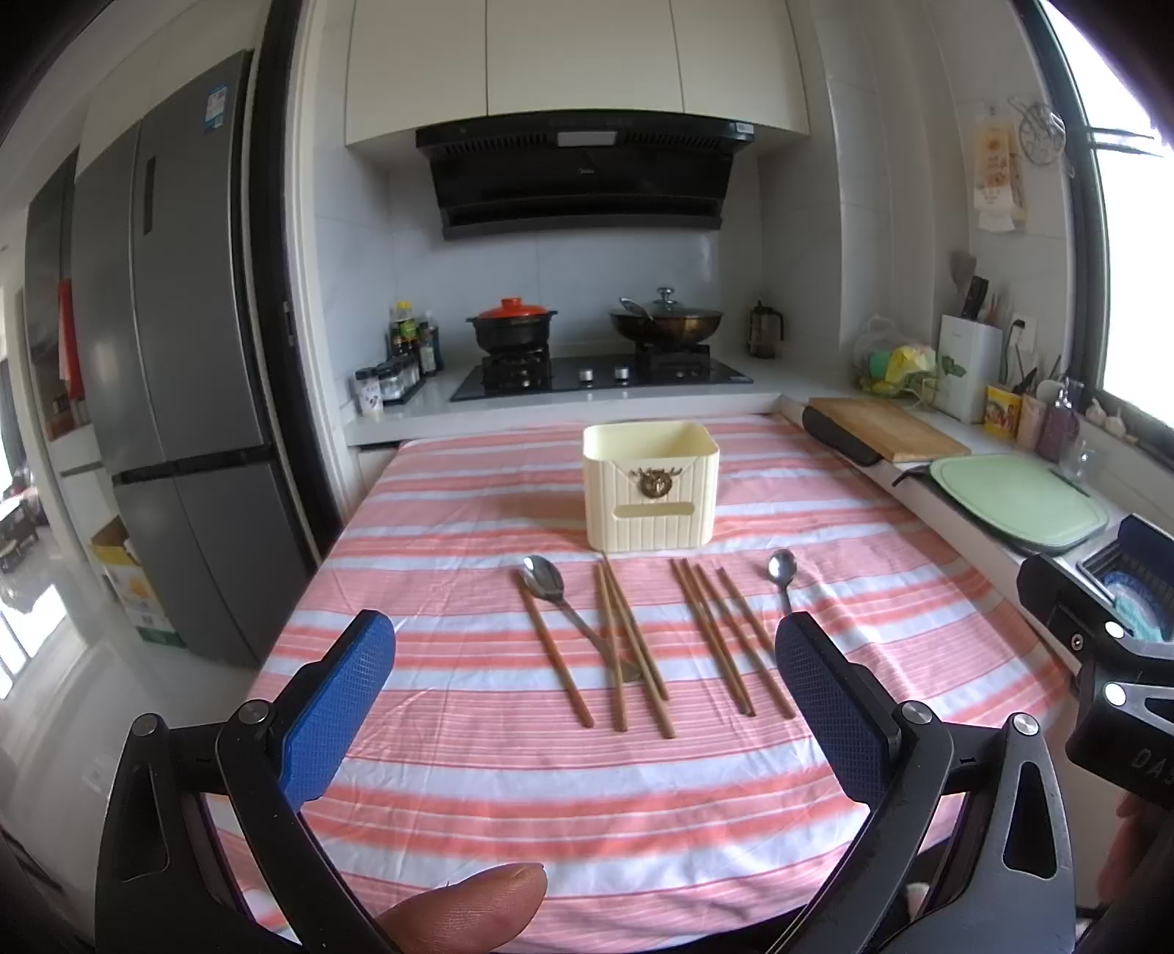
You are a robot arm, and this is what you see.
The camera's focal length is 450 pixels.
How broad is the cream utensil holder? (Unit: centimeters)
approx. 15.5 cm
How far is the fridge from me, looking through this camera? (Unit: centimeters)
approx. 90.1 cm
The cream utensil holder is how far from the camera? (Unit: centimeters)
approx. 50.5 cm
